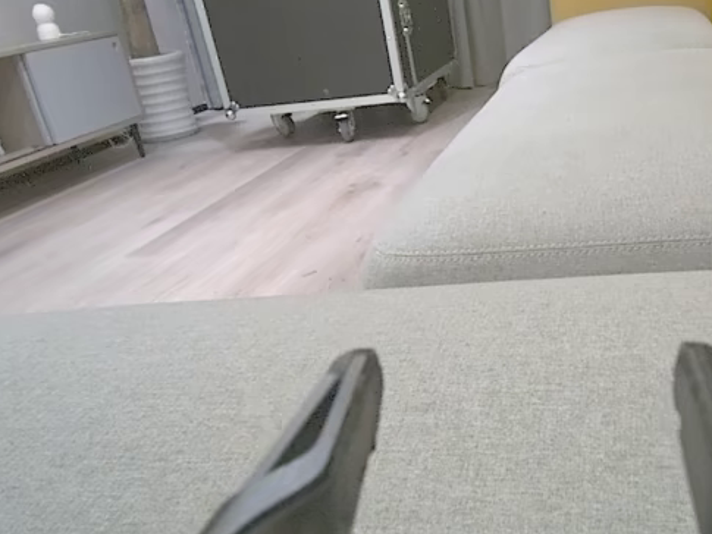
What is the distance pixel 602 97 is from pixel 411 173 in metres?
1.309

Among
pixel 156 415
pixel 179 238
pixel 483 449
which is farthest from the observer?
pixel 179 238

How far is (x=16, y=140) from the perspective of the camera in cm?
284.3

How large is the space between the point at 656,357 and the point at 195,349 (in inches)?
10.28

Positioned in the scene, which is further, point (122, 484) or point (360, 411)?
point (122, 484)

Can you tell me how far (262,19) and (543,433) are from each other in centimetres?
270.0

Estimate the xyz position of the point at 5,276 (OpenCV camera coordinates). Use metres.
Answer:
(-0.849, 0.030, 2.009)

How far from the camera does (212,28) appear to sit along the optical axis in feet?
9.379

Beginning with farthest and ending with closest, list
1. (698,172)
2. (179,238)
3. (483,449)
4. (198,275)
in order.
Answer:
(179,238)
(198,275)
(698,172)
(483,449)

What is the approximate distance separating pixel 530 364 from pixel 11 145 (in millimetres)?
2855

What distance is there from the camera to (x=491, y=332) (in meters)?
0.384

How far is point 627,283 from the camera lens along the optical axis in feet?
1.435

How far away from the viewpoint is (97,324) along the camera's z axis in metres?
0.531

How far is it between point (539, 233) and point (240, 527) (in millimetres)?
582

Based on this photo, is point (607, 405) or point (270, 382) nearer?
point (607, 405)

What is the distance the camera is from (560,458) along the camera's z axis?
0.270 metres

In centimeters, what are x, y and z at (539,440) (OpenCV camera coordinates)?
(7.4, 7.1, 28.3)

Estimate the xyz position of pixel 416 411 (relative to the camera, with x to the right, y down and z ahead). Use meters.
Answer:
(0.027, 0.065, 0.322)

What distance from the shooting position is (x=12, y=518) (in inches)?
12.70

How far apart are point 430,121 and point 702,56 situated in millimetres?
1774

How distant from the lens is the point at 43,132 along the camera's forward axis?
9.155ft

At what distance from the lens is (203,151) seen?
3141 millimetres

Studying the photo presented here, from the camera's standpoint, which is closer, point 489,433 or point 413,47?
point 489,433
